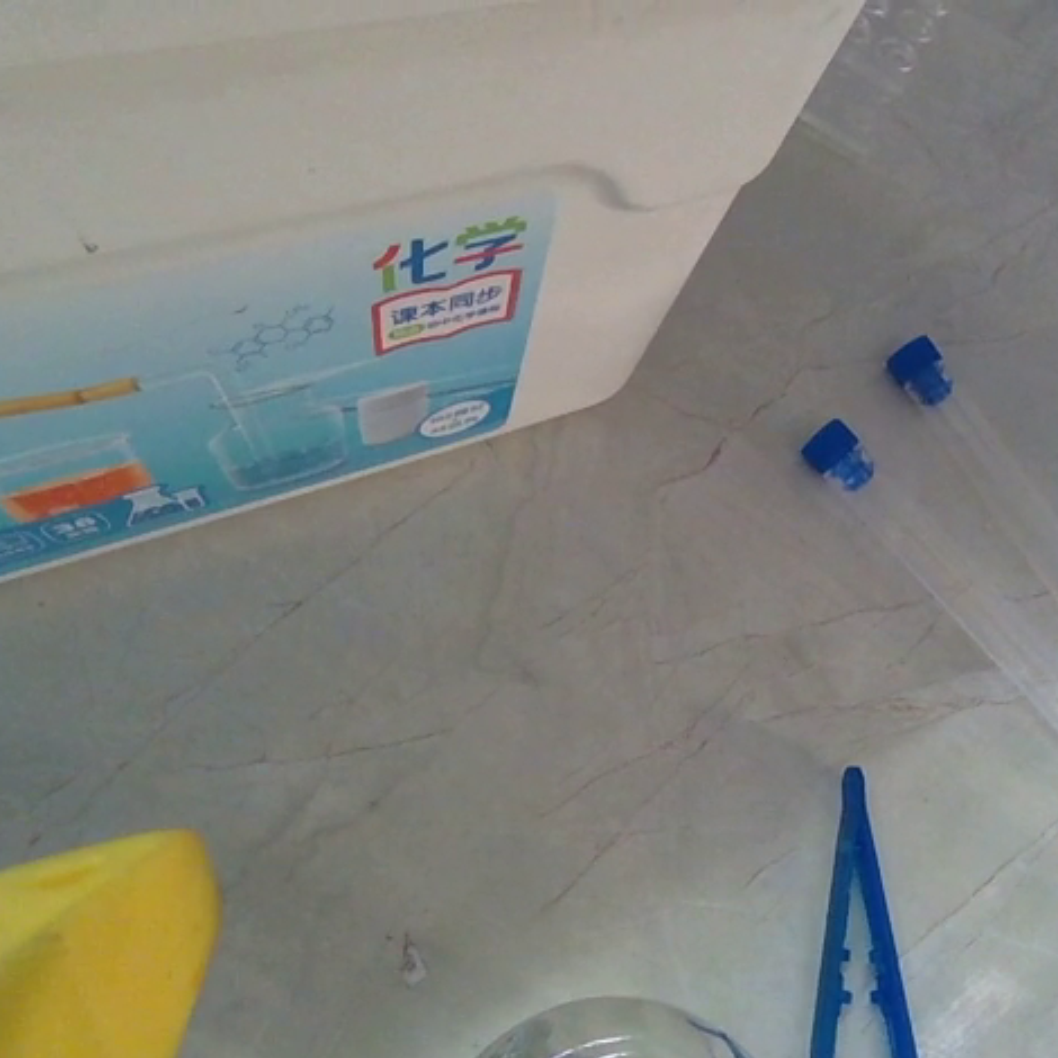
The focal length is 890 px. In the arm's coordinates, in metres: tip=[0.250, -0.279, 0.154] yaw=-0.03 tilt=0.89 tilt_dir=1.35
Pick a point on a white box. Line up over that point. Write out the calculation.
White box: pixel (271, 181)
Spot straight below the gripper: (517, 908)
Error right in the picture ≈ -0.052 m
Error up in the picture ≈ 0.086 m
Picture right, in the arm's axes = (cos(yaw), sin(yaw)) = (cos(-0.03), sin(-0.03)) = (1.000, -0.030)
Picture up, in the arm's axes = (-sin(yaw), cos(yaw)) = (0.030, 1.000)
Move = error right × picture right + error up × picture up = -0.052 × (1.000, -0.030) + 0.086 × (0.030, 1.000) = (-0.049, 0.088) m
New position = tip + move = (0.250, -0.279) + (-0.049, 0.088) = (0.201, -0.191) m
Distance to move = √((-0.049)² + 0.088²) = 0.101 m
Lined up before moving (within 0.02 m)? 0.101 ≥ 0.02, so no
